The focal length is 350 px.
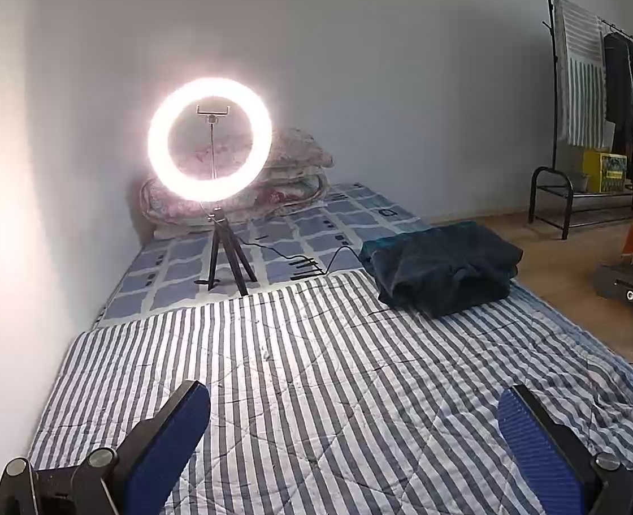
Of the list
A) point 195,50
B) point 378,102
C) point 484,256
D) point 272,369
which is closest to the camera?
point 272,369

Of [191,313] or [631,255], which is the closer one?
[191,313]

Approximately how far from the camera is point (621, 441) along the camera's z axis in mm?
275

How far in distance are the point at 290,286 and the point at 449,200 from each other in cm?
166.0

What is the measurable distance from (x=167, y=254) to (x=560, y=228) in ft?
6.97

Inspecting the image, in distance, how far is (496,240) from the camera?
2.298 feet

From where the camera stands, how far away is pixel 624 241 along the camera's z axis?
1615 millimetres

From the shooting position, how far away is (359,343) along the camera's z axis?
58.2 centimetres

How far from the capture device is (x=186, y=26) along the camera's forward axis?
1.43 meters

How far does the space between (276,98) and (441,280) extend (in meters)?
1.46

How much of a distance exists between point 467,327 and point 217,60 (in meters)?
1.70

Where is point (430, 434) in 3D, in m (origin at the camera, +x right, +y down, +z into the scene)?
(0.139, 0.220, 0.376)

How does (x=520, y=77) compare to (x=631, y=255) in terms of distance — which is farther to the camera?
(x=520, y=77)

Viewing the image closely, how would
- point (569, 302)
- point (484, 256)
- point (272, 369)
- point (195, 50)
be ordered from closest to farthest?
point (272, 369)
point (484, 256)
point (569, 302)
point (195, 50)

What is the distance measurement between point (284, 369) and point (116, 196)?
0.94 metres

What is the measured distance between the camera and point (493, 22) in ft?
5.54

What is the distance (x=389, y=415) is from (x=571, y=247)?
1797 mm

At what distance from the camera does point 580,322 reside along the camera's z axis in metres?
1.00

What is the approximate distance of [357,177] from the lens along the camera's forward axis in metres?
1.95

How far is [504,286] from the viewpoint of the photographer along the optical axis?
0.62 metres

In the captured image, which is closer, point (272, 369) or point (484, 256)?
point (272, 369)

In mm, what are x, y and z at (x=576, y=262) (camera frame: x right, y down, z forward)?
(1313, -1, 1415)

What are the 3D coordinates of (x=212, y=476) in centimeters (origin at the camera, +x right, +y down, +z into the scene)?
(-13.6, 26.4, 35.5)
